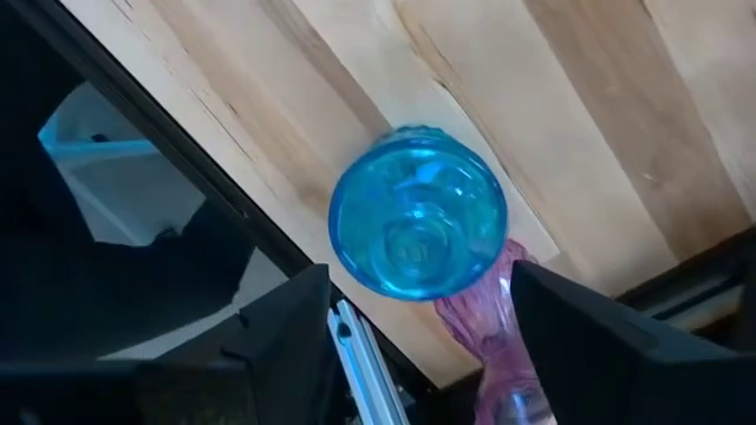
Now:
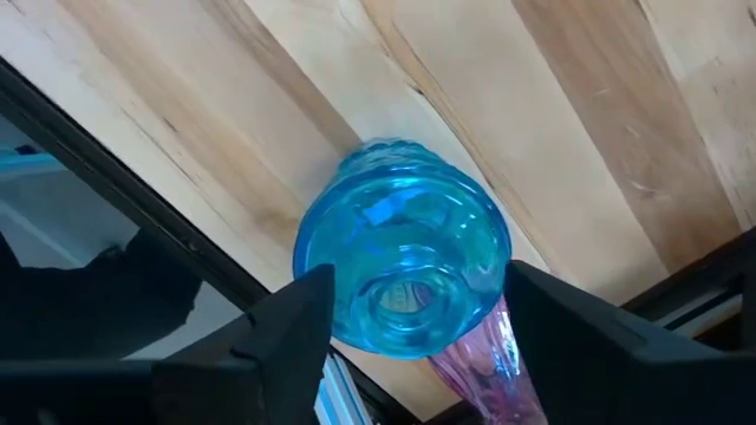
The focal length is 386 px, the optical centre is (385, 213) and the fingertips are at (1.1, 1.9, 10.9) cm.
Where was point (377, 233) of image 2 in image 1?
[395, 193]
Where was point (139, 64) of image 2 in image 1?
[213, 59]
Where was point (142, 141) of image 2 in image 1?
[212, 123]
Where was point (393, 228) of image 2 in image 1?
[410, 190]
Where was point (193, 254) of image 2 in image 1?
[246, 221]
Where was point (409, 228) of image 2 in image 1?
[423, 191]
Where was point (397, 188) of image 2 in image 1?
[415, 158]
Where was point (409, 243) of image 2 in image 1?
[422, 202]
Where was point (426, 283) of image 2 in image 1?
[434, 234]
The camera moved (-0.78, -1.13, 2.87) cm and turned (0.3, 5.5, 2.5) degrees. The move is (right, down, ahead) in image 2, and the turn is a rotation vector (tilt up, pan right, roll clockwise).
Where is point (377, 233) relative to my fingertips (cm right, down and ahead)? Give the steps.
Same point in image 1: (395, 193)
Lens distortion: small
With the camera's turn undone = (395, 193) rotated by (-0.3, -5.5, -2.5) degrees = (357, 195)
Parallax in y = 195 − 233 = -38 px
Pixels from centre = 195 − 213 = -18 px
Depth = (focal length × move down − pixels from centre × move ahead) / parallax = (386 × (-1.13) − (-18) × 2.87) / (-38) = (-436.18 − (-51.66)) / (-38) = -384.52 / (-38) = 10.1 cm
Right of the camera = (x − centre x) × depth / focal length = (377 − 385) × 10.1 / 386 = -0.2 cm
Down from the camera = (y − centre y) × depth / focal length = (233 − 213) × 10.1 / 386 = 0.5 cm
Offset = (right, down, depth) − fingertips = (-0.2, 0.5, 10.1) − (1.1, 1.9, 10.9) = (-1.3, -1.4, -0.8) cm
If I closed now, would that point be between the fingertips? maybe
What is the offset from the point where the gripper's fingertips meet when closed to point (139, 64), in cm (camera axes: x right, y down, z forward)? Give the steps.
Same point in image 1: (213, 59)
Lens distortion: small
With the camera's turn undone = (213, 59) rotated by (-0.3, -5.5, -2.5) degrees = (160, 62)
Parallax in x = 160 − 139 = 21 px
Pixels from centre = 160 − 385 = -225 px
Depth = (focal length × move right − pixels from centre × move ahead) / parallax = (386 × (-0.78) − (-225) × 2.87) / 21 = (-301.08 − (-645.75)) / 21 = 344.67 / 21 = 16.4 cm
Right of the camera ≈ -10.6 cm
Down from the camera ≈ -6.4 cm
Offset = (right, down, depth) − fingertips = (-10.6, -6.4, 16.4) − (1.1, 1.9, 10.9) = (-11.7, -8.3, 5.5) cm
If I closed now, would that point be between the fingertips? no
